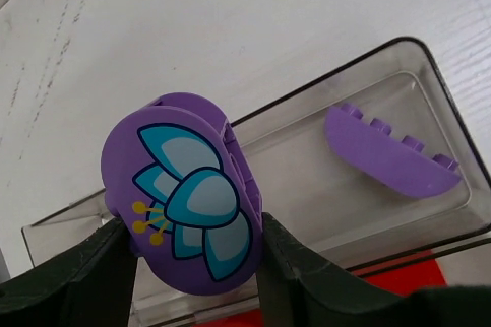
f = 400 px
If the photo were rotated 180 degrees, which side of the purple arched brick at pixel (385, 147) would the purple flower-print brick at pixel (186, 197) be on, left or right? right
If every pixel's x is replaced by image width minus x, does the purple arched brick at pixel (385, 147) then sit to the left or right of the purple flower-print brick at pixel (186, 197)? left
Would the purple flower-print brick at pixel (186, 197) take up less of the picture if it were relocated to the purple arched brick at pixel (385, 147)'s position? yes
